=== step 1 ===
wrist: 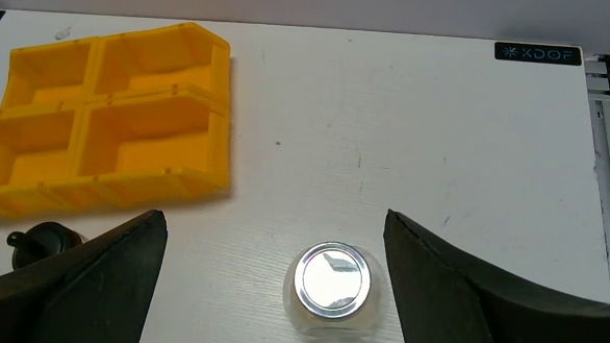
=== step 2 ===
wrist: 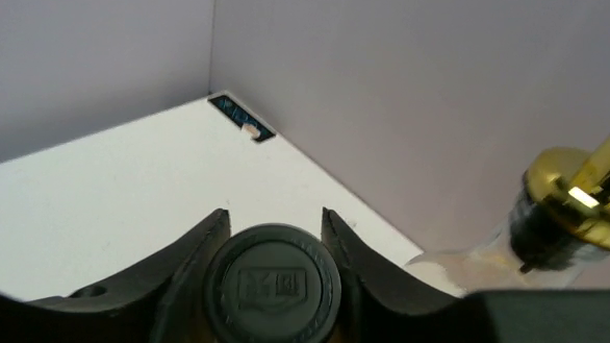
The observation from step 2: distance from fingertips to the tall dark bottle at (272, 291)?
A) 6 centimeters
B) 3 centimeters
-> A
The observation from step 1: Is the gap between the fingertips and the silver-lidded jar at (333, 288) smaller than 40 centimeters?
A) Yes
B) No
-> A
